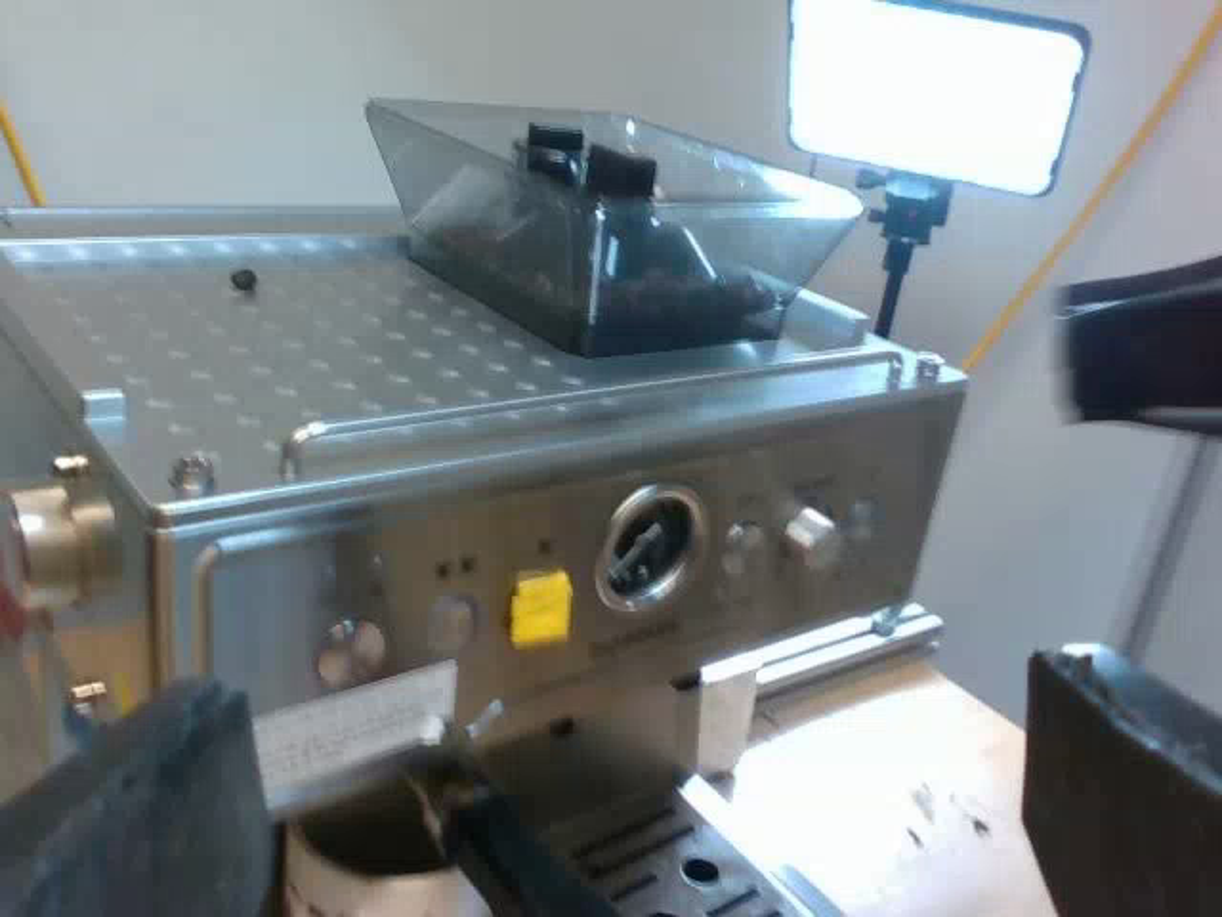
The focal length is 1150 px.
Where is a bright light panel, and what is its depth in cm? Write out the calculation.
Location: (936, 86)
Edges: (789, 60), (1071, 113)
Size in the image = √((1071 - 789)² + (113 - 60)²) = 287 px
Actual size ≈ 25.9 cm
Distance = focal length · actual size / size in the image = 1150 · 25.9 / 287 = 103.8 cm
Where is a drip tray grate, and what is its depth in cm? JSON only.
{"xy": [697, 860], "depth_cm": 56.3}
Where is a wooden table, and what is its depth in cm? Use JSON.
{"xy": [898, 765], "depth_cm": 75.2}
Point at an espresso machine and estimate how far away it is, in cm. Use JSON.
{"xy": [573, 574], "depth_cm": 34.9}
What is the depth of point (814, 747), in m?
0.754
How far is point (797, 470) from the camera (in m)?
0.398
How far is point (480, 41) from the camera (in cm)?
105.0
